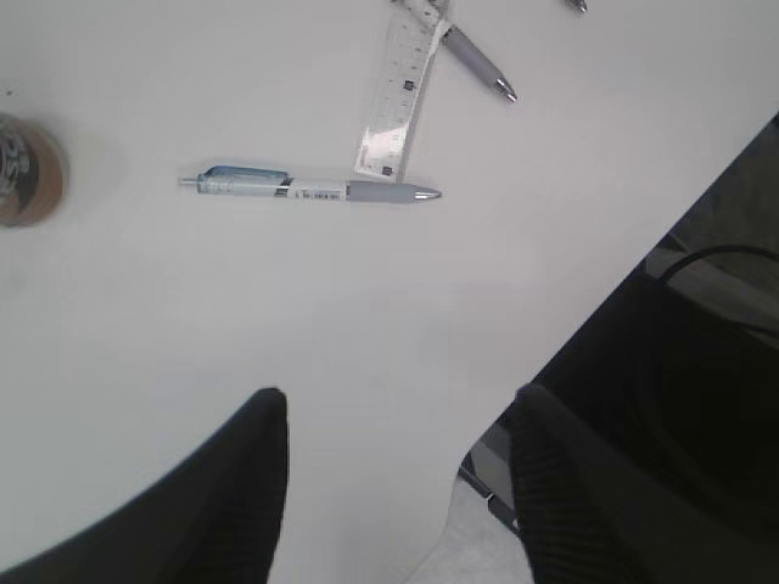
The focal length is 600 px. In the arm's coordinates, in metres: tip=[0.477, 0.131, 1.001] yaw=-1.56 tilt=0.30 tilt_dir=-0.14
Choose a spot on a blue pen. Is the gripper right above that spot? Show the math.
Blue pen: pixel (306, 187)
Where the gripper would land: (377, 298)
Gap right in the image ≈ -0.041 m
Gap up in the image ≈ 0.064 m
Image right, in the arm's axes = (cos(yaw), sin(yaw)) = (cos(-1.56), sin(-1.56)) = (0.011, -1.000)
Image up, in the arm's axes = (-sin(yaw), cos(yaw)) = (1.000, 0.011)
Move = gap right × image right + gap up × image up = -0.041 × (0.011, -1.000) + 0.064 × (1.000, 0.011) = (0.064, 0.042) m
New position = tip + move = (0.477, 0.131) + (0.064, 0.042) = (0.541, 0.173) m
Distance to move = √(0.064² + 0.042²) = 0.077 m
Lined up (within 0.02 m)? 0.077 ≥ 0.02, so no
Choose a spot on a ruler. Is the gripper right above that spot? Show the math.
Ruler: pixel (398, 102)
Where the gripper would land: (377, 298)
Gap right in the image ≈ 0.011 m
Gap up in the image ≈ 0.114 m
Image right, in the arm's axes = (cos(yaw), sin(yaw)) = (cos(-1.56), sin(-1.56)) = (0.011, -1.000)
Image up, in the arm's axes = (-sin(yaw), cos(yaw)) = (1.000, 0.011)
Move = gap right × image right + gap up × image up = 0.011 × (0.011, -1.000) + 0.114 × (1.000, 0.011) = (0.114, -0.010) m
New position = tip + move = (0.477, 0.131) + (0.114, -0.010) = (0.591, 0.121) m
Distance to move = √(0.114² + (-0.010)²) = 0.114 m
Lined up (within 0.02 m)? 0.114 ≥ 0.02, so no
